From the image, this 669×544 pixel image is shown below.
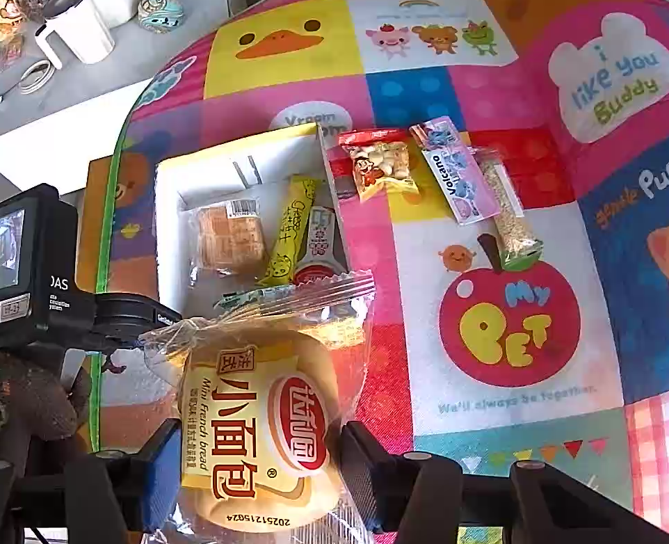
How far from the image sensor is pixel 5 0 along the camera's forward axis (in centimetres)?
83.2

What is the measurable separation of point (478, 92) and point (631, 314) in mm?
280

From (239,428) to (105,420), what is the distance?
379mm

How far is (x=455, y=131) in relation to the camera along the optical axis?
484 mm

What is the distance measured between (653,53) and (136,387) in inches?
22.91

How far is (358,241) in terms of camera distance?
47.7 cm

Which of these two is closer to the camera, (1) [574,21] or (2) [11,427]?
(2) [11,427]

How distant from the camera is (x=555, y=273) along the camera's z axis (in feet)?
1.442

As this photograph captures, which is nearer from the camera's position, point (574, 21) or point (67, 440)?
point (67, 440)

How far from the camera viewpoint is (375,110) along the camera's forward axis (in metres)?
0.530

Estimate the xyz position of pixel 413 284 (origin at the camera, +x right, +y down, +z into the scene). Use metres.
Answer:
(0.070, 0.010, 0.455)

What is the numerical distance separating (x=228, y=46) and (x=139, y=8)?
28.9 cm

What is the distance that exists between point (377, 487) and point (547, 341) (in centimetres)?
36.6

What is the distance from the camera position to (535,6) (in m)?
0.503

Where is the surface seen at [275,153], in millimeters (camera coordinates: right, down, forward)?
(-53, -109, 466)

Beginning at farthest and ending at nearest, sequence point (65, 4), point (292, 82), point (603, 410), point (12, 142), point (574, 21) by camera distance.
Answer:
1. point (12, 142)
2. point (65, 4)
3. point (292, 82)
4. point (574, 21)
5. point (603, 410)

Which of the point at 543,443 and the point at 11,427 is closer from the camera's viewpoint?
the point at 11,427

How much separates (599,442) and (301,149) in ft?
1.196

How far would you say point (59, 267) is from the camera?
0.799 feet

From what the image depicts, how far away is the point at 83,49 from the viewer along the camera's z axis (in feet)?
2.508

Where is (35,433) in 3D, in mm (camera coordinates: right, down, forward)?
(-155, 84, 230)

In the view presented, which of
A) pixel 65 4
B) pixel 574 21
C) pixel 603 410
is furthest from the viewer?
pixel 65 4

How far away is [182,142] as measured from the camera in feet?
1.784
